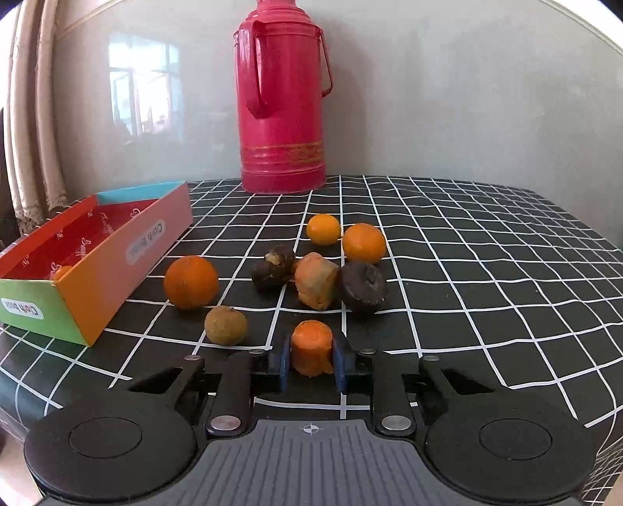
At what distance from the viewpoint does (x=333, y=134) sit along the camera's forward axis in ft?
1.711

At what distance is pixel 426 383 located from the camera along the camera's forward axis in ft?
0.254

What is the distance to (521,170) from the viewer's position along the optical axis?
1.664 ft

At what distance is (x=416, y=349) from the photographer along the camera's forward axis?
16.2 centimetres

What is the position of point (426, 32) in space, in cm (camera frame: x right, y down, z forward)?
(22.7, -46.4, 39.6)

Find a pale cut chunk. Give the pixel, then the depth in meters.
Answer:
(316, 285), 0.184 meters

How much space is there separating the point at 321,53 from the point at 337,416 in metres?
0.575

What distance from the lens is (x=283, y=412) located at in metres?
0.130

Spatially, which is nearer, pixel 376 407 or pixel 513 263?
pixel 376 407

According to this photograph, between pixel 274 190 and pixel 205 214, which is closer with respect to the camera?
pixel 205 214

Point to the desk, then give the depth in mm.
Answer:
(487, 249), 272 mm

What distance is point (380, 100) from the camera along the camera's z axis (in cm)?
48.2

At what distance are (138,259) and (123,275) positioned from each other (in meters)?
0.027

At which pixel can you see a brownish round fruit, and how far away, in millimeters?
(226,325), 159 millimeters

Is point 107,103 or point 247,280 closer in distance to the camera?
point 247,280

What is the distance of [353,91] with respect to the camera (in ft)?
1.566

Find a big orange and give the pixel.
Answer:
(190, 281)

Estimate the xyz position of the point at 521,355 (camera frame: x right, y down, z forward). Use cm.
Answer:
(13.5, 5.6, 14.6)

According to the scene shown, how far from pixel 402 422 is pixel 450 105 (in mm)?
605

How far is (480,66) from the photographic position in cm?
41.3

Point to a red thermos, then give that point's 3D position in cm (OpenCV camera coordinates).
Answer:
(283, 97), at (-4.0, -24.9, 37.0)

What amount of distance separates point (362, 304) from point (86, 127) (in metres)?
0.795
